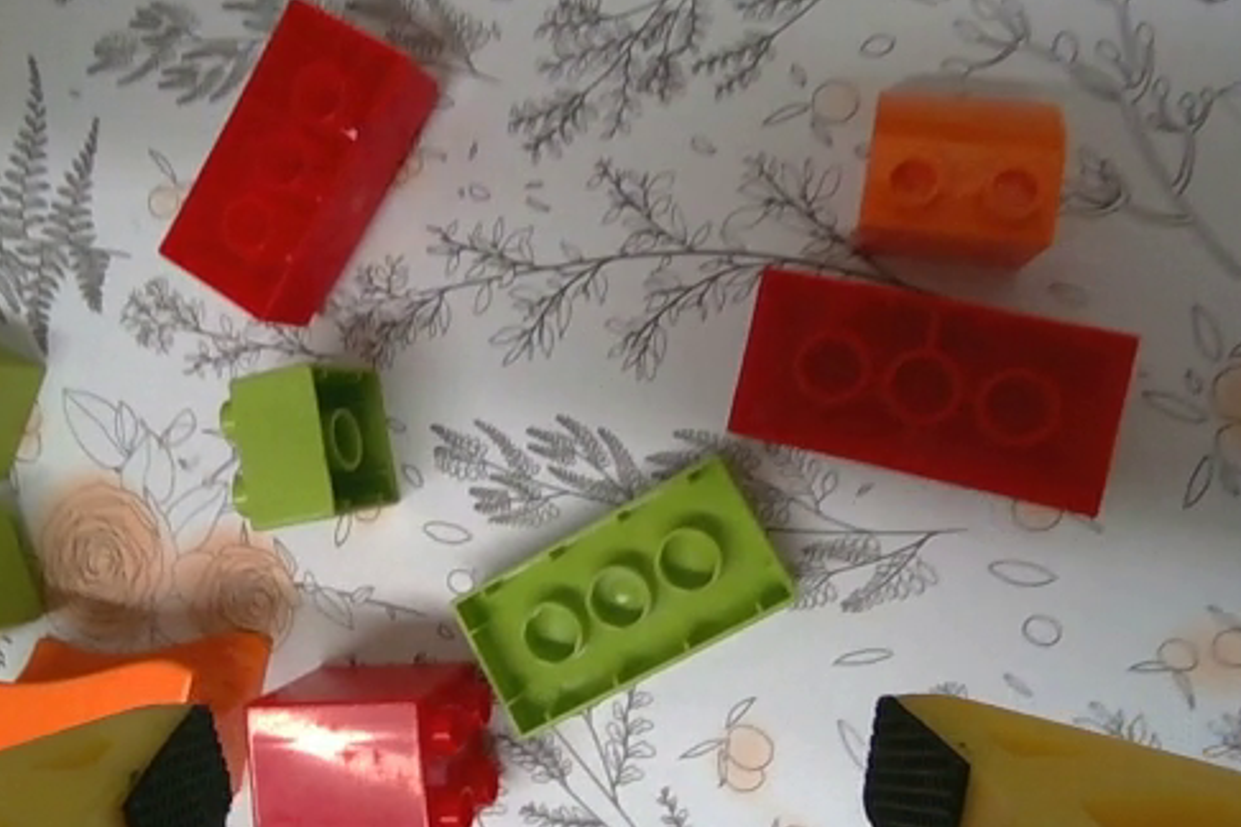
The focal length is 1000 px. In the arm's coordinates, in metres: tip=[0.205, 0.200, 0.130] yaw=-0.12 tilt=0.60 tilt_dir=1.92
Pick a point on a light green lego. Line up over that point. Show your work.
Light green lego: at (677, 570)
Going straight down, the gripper lands at: (705, 592)
Error right in the picture ≈ -0.005 m
Error up in the picture ≈ 0.003 m
Picture right, in the arm's axes = (cos(yaw), sin(yaw)) = (cos(-0.12), sin(-0.12)) = (0.993, -0.120)
Picture up, in the arm's axes = (-sin(yaw), cos(yaw)) = (0.120, 0.993)
Move = error right × picture right + error up × picture up = -0.005 × (0.993, -0.120) + 0.003 × (0.120, 0.993) = (-0.005, 0.004) m
Target = tip + move = (0.205, 0.200) + (-0.005, 0.004) = (0.200, 0.204) m
Length of the move = √((-0.005)² + 0.004²) = 0.006 m
Lined up to begin with (within 0.02 m)? 0.006 < 0.02, so yes
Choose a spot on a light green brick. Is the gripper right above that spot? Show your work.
Light green brick: at (305, 424)
Going straight down, the gripper lands at: (705, 592)
Error right in the picture ≈ -0.075 m
Error up in the picture ≈ 0.034 m
Picture right, in the arm's axes = (cos(yaw), sin(yaw)) = (cos(-0.12), sin(-0.12)) = (0.993, -0.120)
Picture up, in the arm's axes = (-sin(yaw), cos(yaw)) = (0.120, 0.993)
Move = error right × picture right + error up × picture up = -0.075 × (0.993, -0.120) + 0.034 × (0.120, 0.993) = (-0.070, 0.043) m
Target = tip + move = (0.205, 0.200) + (-0.070, 0.043) = (0.135, 0.243) m
Length of the move = √((-0.070)² + 0.043²) = 0.082 m
Lined up (within 0.02 m)? 0.082 ≥ 0.02, so no
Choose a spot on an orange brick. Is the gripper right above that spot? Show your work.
Orange brick: at (963, 182)
Going straight down, the gripper lands at: (705, 592)
Error right in the picture ≈ 0.050 m
Error up in the picture ≈ 0.071 m
Picture right, in the arm's axes = (cos(yaw), sin(yaw)) = (cos(-0.12), sin(-0.12)) = (0.993, -0.120)
Picture up, in the arm's axes = (-sin(yaw), cos(yaw)) = (0.120, 0.993)
Move = error right × picture right + error up × picture up = 0.050 × (0.993, -0.120) + 0.071 × (0.120, 0.993) = (0.058, 0.065) m
Target = tip + move = (0.205, 0.200) + (0.058, 0.065) = (0.263, 0.265) m
Length of the move = √(0.058² + 0.065²) = 0.087 m
Lined up (within 0.02 m)? 0.087 ≥ 0.02, so no
